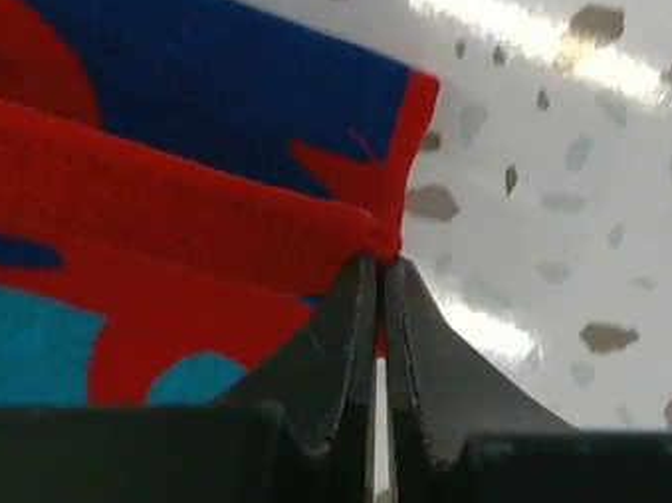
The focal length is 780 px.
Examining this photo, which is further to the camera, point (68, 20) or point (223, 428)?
point (68, 20)

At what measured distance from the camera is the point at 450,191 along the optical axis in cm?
24.3

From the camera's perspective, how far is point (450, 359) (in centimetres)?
9.4

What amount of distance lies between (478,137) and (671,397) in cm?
11.5

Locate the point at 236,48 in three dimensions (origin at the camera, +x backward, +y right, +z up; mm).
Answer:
(-224, -28, 59)

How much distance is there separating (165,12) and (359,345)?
15.5cm

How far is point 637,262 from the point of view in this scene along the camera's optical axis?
250 mm

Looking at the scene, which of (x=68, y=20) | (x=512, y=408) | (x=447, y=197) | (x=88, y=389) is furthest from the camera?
(x=88, y=389)

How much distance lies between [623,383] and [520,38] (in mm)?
123

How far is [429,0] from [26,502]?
0.212 metres

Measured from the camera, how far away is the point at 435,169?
0.790ft

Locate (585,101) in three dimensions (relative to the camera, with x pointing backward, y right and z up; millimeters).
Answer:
(-233, 77, 46)

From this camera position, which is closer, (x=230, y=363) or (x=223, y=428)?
(x=223, y=428)

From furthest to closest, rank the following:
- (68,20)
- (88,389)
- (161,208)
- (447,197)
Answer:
(88,389) > (447,197) > (68,20) > (161,208)

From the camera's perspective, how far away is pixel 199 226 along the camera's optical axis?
0.155 metres

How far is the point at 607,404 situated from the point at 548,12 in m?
0.135

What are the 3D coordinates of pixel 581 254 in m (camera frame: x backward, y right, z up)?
(-0.249, 0.080, -0.001)

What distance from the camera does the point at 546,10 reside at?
0.224 metres

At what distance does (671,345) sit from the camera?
0.851ft

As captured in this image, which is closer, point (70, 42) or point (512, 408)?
point (512, 408)

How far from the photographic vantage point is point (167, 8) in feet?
0.731

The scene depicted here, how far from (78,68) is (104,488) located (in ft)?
0.704

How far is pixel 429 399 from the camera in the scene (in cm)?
8.1
